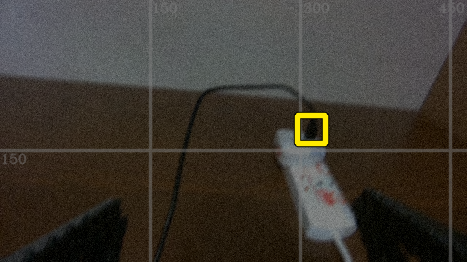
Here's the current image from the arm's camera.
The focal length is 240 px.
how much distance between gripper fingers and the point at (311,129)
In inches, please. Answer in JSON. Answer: {"estimate_in": 11}
